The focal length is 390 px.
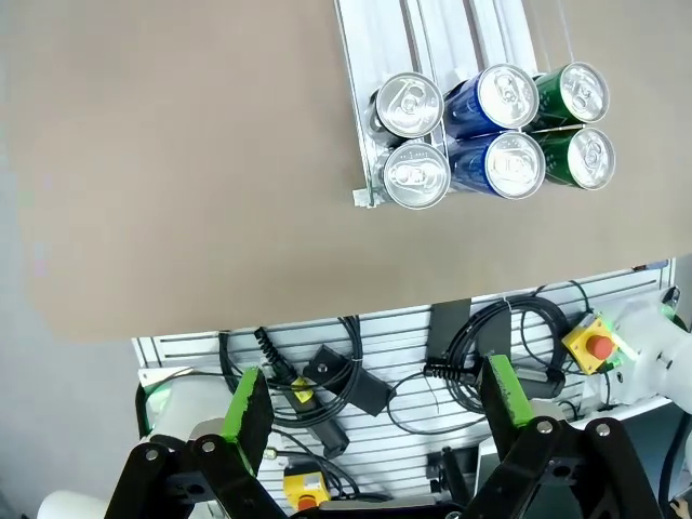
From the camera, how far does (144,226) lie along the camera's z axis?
428 millimetres

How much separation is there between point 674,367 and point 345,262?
54.1 cm

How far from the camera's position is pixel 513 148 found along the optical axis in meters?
0.270

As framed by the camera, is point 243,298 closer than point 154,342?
Yes

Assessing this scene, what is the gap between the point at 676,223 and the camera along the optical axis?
1.393ft

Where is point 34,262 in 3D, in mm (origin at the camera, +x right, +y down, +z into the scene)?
(-453, -4, 442)

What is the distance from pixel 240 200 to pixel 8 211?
1.614m

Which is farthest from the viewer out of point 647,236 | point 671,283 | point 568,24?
point 671,283

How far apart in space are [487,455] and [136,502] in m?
0.690

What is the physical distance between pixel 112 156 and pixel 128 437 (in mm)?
1660

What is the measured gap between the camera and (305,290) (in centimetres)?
44.8

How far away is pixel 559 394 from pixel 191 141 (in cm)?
68.7

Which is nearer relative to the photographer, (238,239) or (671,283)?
(238,239)

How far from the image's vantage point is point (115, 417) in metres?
1.510

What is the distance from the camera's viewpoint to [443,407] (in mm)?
652

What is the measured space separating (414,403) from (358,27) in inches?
22.91

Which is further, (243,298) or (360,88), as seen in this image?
(243,298)

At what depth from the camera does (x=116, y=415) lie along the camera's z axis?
1.507 metres

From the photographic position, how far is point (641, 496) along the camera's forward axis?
0.059 meters

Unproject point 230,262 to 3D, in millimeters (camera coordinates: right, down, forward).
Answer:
(-132, -3, 440)

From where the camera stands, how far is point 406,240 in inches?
17.05

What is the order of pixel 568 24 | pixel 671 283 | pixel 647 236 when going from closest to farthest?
pixel 568 24
pixel 647 236
pixel 671 283

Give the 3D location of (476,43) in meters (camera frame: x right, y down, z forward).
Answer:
(0.145, -0.245, 0.371)
